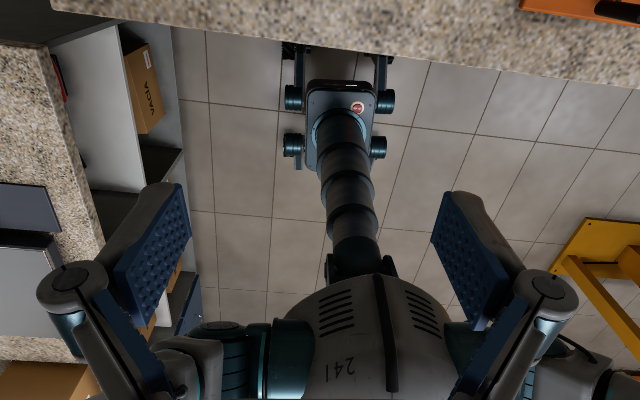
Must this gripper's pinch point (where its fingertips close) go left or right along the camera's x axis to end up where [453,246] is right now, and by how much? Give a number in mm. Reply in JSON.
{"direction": "right", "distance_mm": 49}

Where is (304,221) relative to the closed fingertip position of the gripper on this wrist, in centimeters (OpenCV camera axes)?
(-8.5, 11.7, 184.2)

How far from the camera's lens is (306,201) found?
1.898m

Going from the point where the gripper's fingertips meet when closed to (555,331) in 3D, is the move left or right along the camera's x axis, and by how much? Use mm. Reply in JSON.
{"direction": "right", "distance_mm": 64}

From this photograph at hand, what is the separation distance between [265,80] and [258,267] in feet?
3.808

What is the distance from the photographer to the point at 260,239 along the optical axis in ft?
6.728

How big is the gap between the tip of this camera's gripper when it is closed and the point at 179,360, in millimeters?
347

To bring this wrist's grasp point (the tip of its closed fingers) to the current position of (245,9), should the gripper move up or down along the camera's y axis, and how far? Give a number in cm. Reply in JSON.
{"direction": "up", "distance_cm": 31.6}

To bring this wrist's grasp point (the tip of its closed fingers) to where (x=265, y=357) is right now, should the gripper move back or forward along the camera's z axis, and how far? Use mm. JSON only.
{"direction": "forward", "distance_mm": 337}

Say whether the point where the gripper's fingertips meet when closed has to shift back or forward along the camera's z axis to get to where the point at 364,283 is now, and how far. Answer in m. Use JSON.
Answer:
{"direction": "forward", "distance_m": 0.381}

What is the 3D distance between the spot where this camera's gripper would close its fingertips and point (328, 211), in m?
0.696

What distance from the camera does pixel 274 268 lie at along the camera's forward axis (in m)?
2.191

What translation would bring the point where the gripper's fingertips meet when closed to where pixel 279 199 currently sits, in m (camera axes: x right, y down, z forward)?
(-0.216, -0.007, 1.752)

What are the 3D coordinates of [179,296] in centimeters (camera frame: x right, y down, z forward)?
(-75.5, 51.9, 187.9)

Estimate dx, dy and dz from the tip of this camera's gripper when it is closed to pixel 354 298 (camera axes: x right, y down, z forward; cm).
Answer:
(5.2, 13.7, 36.5)

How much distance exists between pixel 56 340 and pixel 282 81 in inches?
48.74

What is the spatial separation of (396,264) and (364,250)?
5.201 ft

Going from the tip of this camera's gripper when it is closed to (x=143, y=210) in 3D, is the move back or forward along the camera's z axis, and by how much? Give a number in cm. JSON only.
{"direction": "back", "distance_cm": 2.5}

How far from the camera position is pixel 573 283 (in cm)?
231.5

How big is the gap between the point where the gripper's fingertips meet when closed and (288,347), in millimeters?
387
